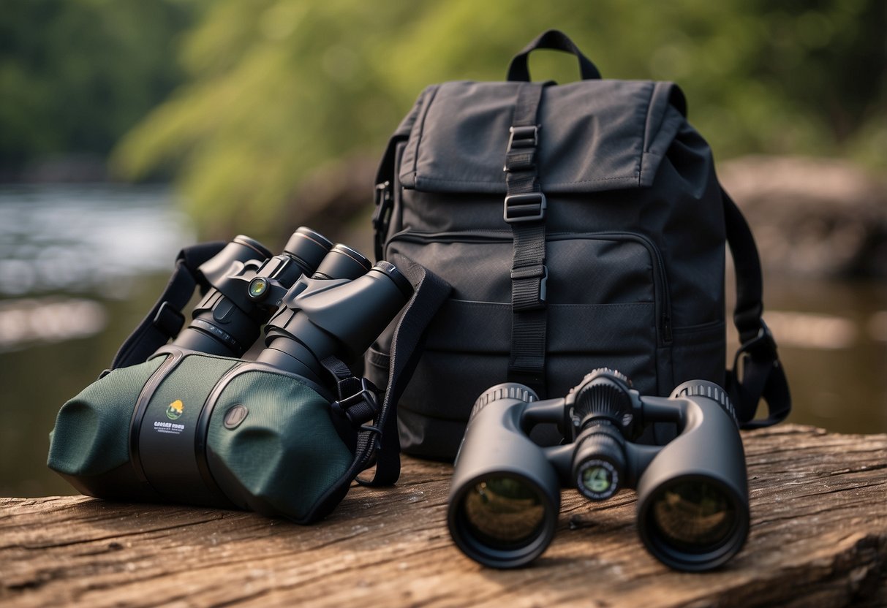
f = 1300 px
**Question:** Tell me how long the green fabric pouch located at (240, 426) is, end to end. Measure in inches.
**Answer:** roughly 8.8 in

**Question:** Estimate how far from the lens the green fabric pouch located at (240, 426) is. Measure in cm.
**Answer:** roughly 80.0 cm

